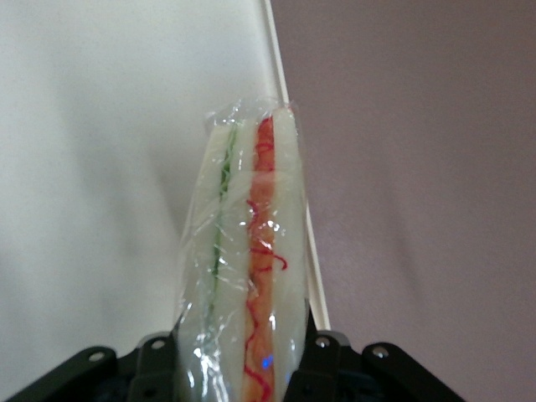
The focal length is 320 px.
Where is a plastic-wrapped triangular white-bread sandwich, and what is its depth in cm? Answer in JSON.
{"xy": [240, 337], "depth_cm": 11.0}
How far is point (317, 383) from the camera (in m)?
0.079
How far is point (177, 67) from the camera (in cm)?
21.4
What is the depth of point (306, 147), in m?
0.220
